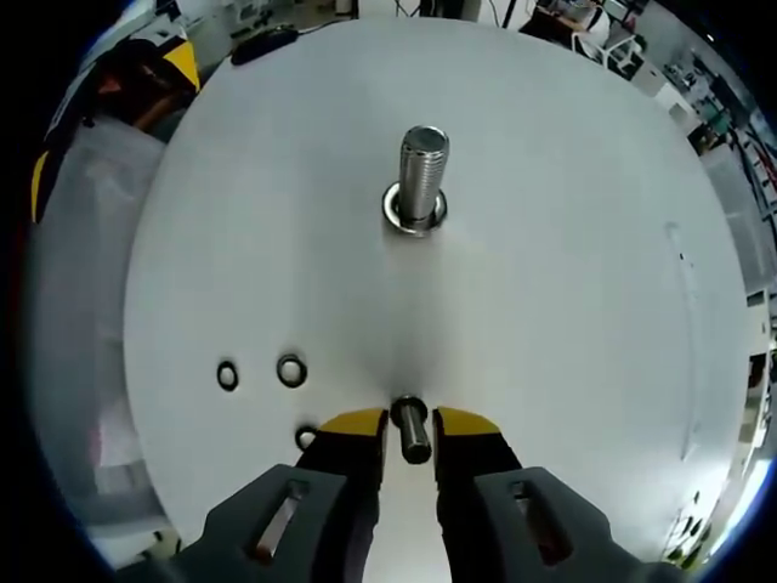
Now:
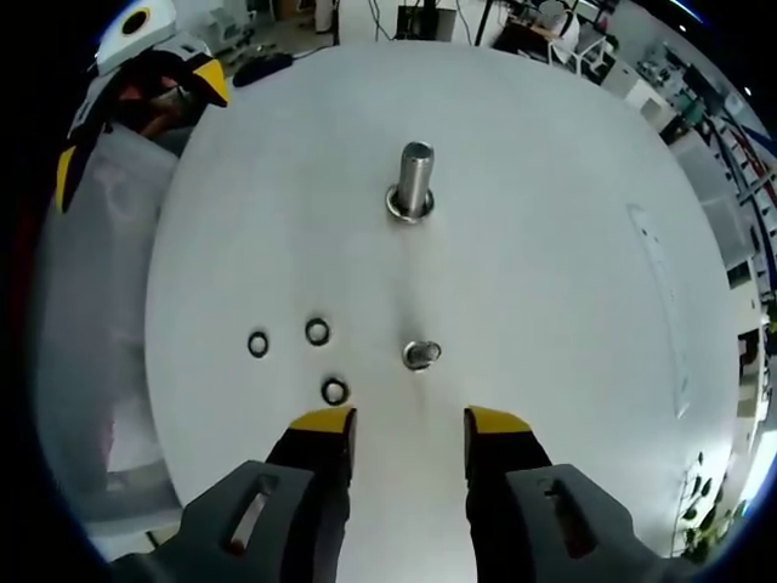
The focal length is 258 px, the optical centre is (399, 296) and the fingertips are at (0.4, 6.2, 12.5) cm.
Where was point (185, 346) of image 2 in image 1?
[163, 362]
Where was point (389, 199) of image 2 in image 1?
[388, 205]
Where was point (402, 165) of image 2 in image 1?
[402, 161]
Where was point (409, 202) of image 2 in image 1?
[414, 209]
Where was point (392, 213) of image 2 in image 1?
[392, 222]
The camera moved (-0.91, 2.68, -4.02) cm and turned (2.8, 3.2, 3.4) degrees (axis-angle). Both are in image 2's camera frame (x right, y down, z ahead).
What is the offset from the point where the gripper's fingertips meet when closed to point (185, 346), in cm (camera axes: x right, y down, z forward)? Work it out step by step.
Same point in image 1: (163, 362)
Lens distortion: too large to triangulate
Depth ≈ 15.5 cm
Right of the camera ≈ -17.7 cm
Down from the camera ≈ 4.2 cm
Offset = (right, down, depth) - fingertips = (-17.7, 4.2, 15.5) - (0.4, 6.2, 12.5) = (-18.1, -2.0, 3.0) cm
If I closed now, would that point be between the fingertips? no
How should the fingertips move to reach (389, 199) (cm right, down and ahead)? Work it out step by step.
Same point in image 1: (388, 205)
Lens distortion: small
Corrected for the turn = (388, 205) rotated by (-2.8, -3.2, -3.4) degrees = (369, 220)
Parallax in y = 220 - 199 = 21 px
Pixels from centre = 220 - 296 = -76 px
Depth = (focal length · move down - pixels from centre · move ahead) / parallax = (258 · 2.68 - (-76) · (-4.02)) / 21 = (691.44 - 305.52) / 21 = 385.92 / 21 = 18.4 cm
Right of the camera ≈ -0.8 cm
Down from the camera ≈ -7.2 cm
Offset = (right, down, depth) - fingertips = (-0.8, -7.2, 18.4) - (0.4, 6.2, 12.5) = (-1.2, -13.4, 5.9) cm
If I closed now, would that point be between the fingertips? no
